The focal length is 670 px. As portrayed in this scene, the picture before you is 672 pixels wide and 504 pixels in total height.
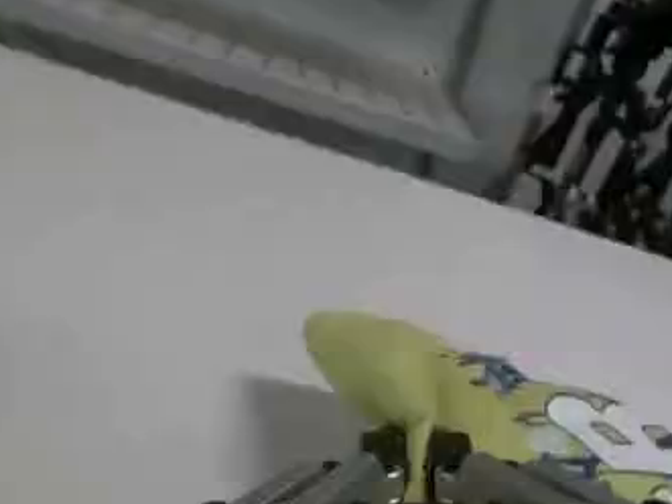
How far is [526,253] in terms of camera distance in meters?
0.530

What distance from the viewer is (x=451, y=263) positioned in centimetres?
46.1

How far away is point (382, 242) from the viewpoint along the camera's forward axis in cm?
45.4

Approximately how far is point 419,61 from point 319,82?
35.4 cm

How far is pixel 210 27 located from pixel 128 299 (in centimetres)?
92.1

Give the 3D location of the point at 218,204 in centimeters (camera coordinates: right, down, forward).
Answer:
(-7.3, -2.9, 42.3)

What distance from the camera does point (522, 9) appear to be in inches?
42.29

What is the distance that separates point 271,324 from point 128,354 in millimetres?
74

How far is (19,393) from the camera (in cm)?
23.7

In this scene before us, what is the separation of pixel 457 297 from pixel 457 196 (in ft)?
0.661

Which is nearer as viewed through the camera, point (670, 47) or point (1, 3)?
point (1, 3)

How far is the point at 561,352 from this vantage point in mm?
397

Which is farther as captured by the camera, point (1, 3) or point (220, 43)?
point (220, 43)

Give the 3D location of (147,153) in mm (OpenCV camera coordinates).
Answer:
(-125, -65, 456)

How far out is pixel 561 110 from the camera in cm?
127.5

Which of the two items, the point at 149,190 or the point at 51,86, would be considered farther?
the point at 51,86

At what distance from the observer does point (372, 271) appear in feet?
1.350

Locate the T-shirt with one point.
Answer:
[575, 435]
